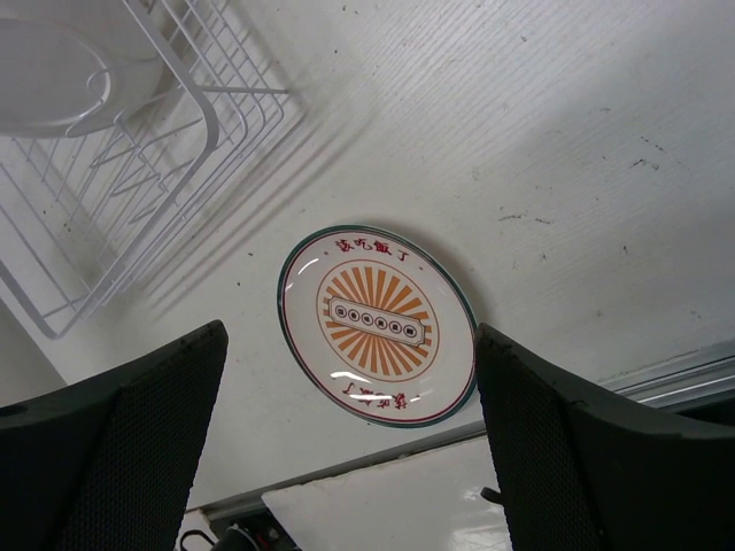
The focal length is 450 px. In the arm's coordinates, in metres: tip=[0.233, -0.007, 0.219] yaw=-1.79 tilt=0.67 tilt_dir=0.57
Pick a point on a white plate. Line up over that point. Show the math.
White plate: pixel (62, 46)
Going straight down, the gripper lands at: (505, 197)
Error right in the image ~ -0.317 m
Error up in the image ~ 0.096 m
Image right, in the arm's axes = (cos(yaw), sin(yaw)) = (cos(-1.79), sin(-1.79)) = (-0.217, -0.976)
Image up, in the arm's axes = (-sin(yaw), cos(yaw)) = (0.976, -0.217)
Move = error right * image right + error up * image up = -0.317 * (-0.217, -0.976) + 0.096 * (0.976, -0.217) = (0.162, 0.289) m
Goal = tip + move = (0.233, -0.007) + (0.162, 0.289) = (0.395, 0.282) m
Length of the move = sqrt(0.162**2 + 0.289**2) = 0.331 m
Lined up already (within 0.02 m)? 0.331 >= 0.02, so no
